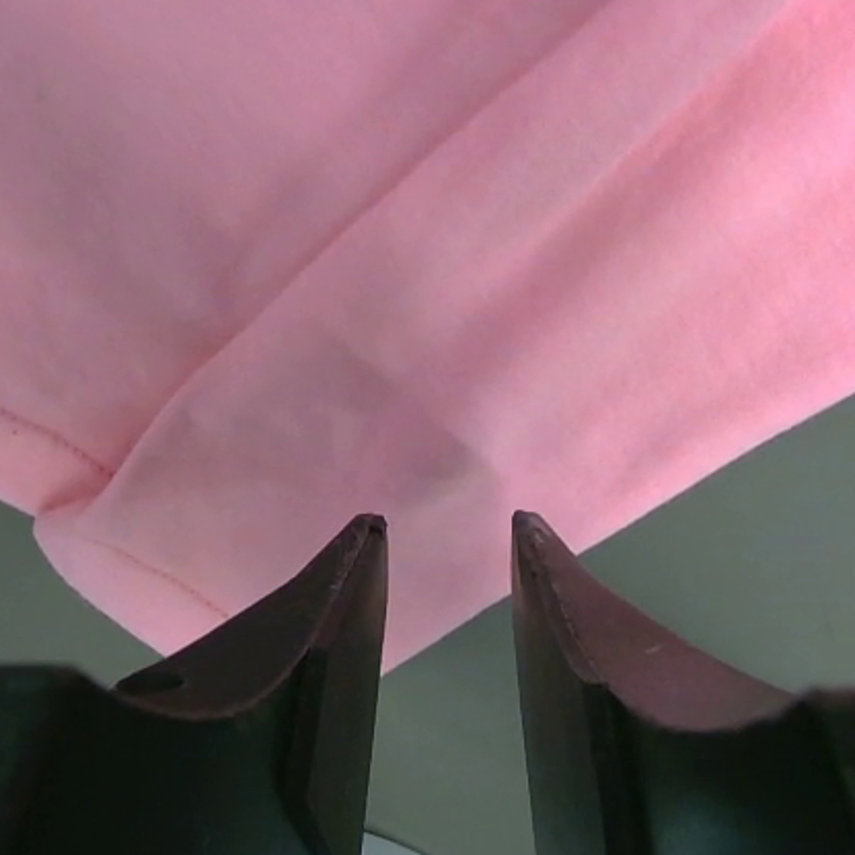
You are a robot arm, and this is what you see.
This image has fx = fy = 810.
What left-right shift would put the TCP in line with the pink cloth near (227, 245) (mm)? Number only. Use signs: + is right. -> -39
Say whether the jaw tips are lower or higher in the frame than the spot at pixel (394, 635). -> higher
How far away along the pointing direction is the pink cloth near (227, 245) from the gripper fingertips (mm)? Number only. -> 36
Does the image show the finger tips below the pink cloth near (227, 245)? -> yes
